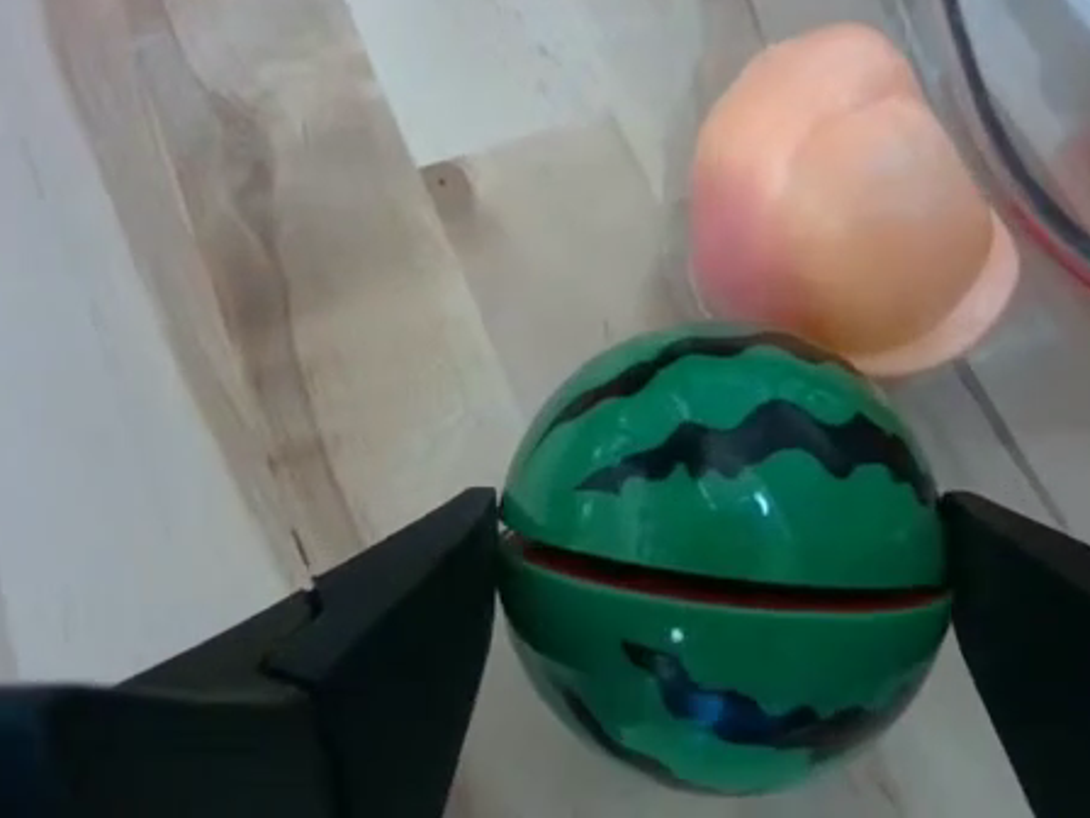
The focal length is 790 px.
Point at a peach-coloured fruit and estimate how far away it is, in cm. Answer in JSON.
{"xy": [845, 198], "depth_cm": 11.9}
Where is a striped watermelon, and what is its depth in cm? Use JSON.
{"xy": [723, 558], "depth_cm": 8.7}
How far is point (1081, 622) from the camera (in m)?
0.076
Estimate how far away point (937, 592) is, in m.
0.099
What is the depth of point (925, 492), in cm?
10.0
